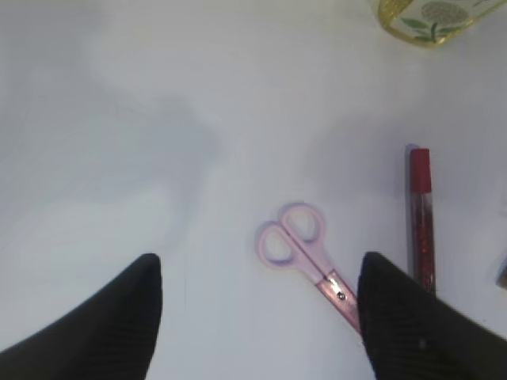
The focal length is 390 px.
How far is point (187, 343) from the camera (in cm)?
26.6
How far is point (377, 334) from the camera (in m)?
0.104
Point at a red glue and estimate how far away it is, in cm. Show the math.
Position in the image: (420, 222)
Endpoints: (411, 222), (432, 221)
Size in the image = √((432 - 411)² + (222 - 221)²) = 21 px
Actual size ≈ 1.5 cm
Distance = focal length · actual size / size in the image = 390 · 1.5 / 21 = 27.9 cm
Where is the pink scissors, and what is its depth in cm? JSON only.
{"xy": [306, 253], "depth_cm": 27.8}
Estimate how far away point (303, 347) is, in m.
0.275
